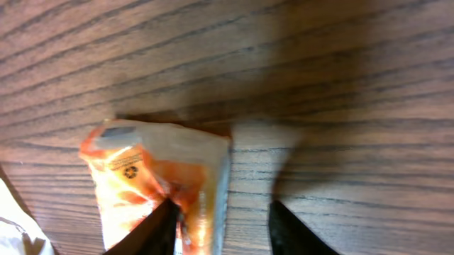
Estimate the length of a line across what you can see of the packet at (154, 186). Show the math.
Actual size ~ 5.5 cm
Endpoints: (95, 182), (226, 192)
Apparent size = sqrt((226 - 95)**2 + (192 - 182)**2) = 131 px
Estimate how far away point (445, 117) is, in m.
0.069
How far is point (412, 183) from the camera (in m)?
0.080
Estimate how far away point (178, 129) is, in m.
0.090
